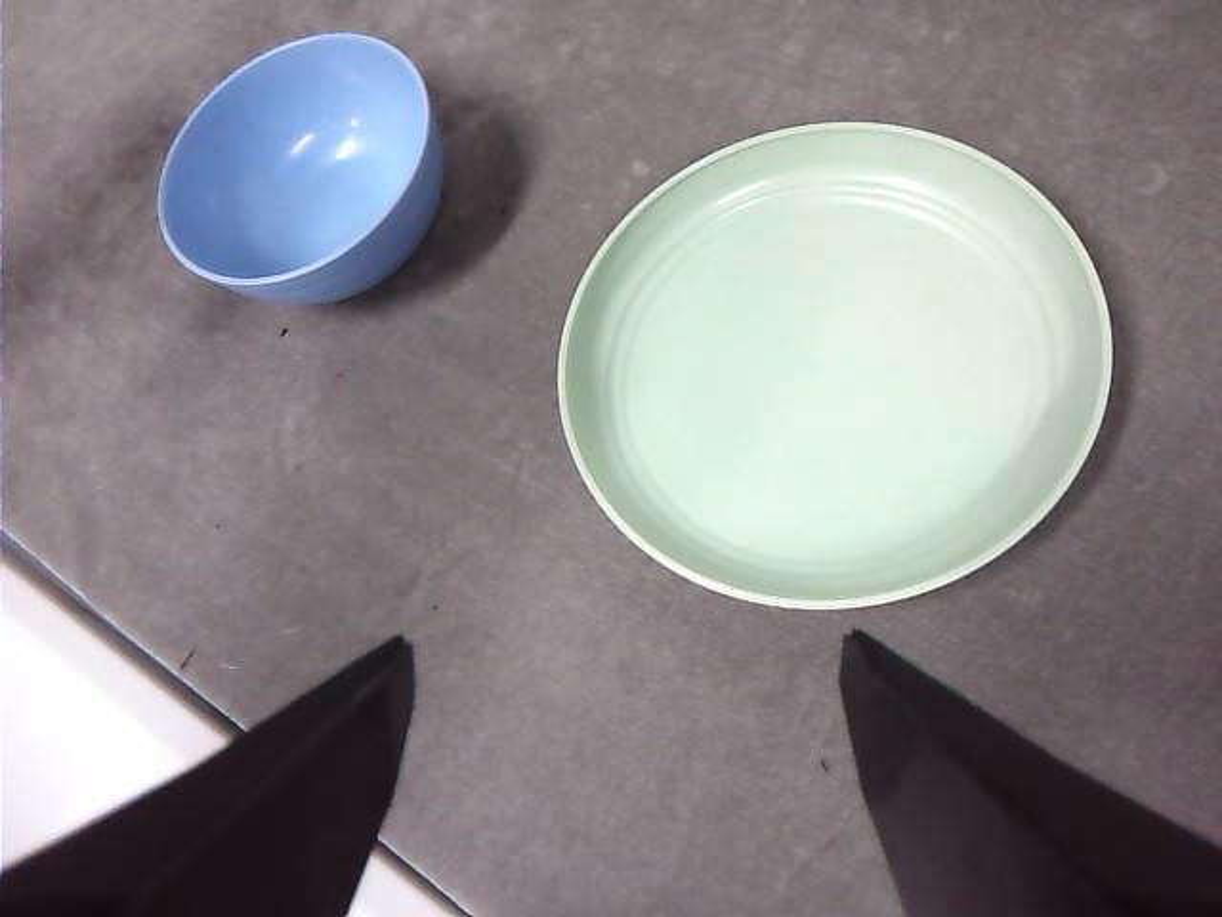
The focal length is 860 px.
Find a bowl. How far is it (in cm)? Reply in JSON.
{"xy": [304, 165], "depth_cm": 45.1}
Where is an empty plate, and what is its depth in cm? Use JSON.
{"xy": [835, 358], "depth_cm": 34.6}
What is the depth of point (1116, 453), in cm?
30.9
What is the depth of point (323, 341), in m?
0.419
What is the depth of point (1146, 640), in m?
0.285
